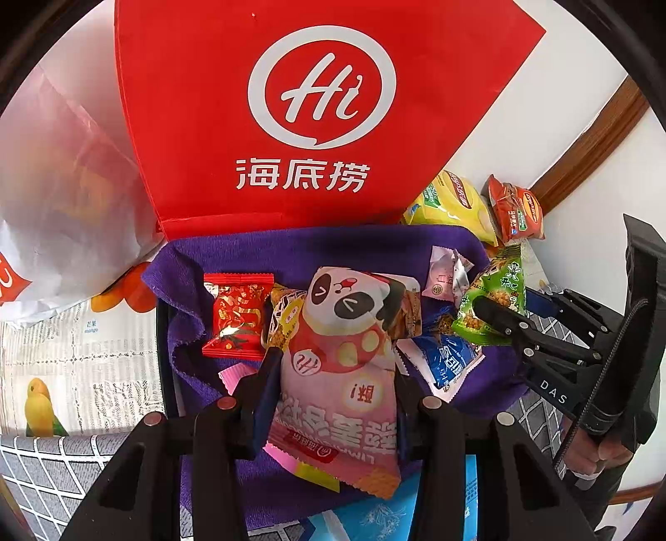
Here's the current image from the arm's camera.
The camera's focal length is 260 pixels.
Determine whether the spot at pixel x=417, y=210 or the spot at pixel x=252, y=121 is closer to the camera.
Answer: spot at pixel x=252, y=121
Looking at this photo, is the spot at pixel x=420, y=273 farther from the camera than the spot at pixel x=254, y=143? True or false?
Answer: true
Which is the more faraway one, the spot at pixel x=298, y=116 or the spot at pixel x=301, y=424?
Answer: spot at pixel x=298, y=116
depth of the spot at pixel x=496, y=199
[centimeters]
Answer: 37
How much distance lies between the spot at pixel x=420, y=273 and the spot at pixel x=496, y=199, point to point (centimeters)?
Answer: 27
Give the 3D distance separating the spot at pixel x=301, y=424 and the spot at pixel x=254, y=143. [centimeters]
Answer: 15
